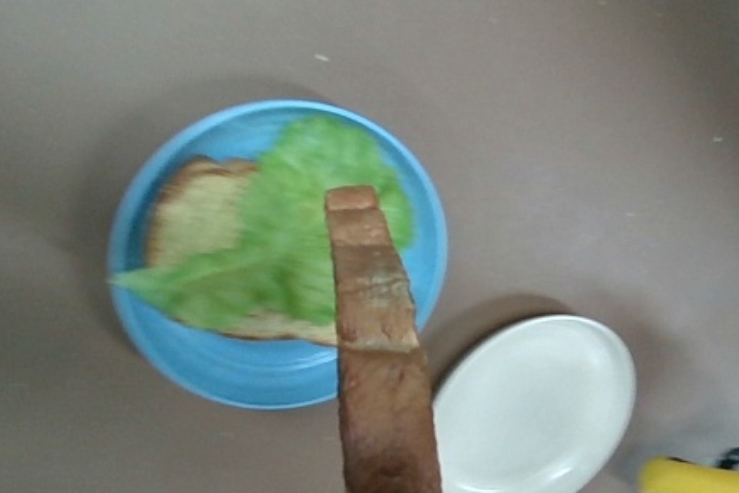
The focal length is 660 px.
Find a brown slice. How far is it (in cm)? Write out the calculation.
Pixel: (384, 388)
Opposite edges: (340, 424), (431, 417)
Apparent size = sqrt((431 - 340)^2 + (424 - 417)^2) = 91 px
True size: about 1.7 cm
Depth = focal length * true size / apparent size = 660 * 1.7 / 91 = 12.3 cm
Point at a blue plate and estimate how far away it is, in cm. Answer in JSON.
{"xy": [279, 374], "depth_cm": 44.0}
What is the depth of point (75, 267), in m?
0.37
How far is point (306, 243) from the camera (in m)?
0.38
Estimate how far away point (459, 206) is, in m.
0.46
